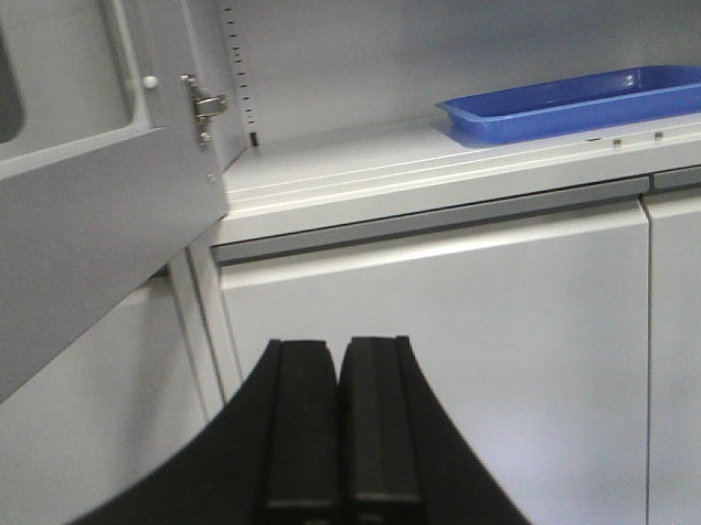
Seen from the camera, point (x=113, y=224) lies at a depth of 0.32 m.
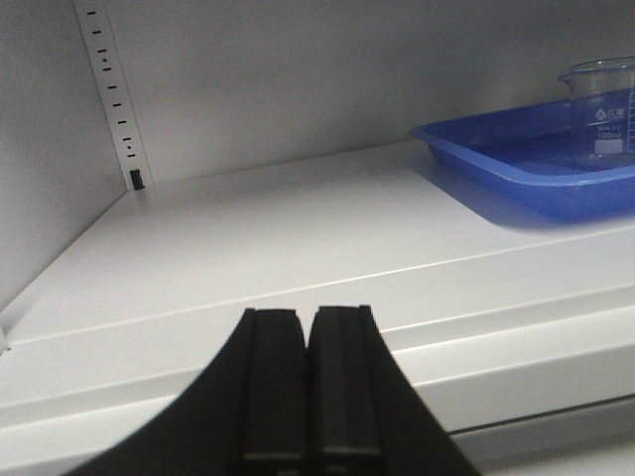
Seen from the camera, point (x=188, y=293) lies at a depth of 0.29 m.
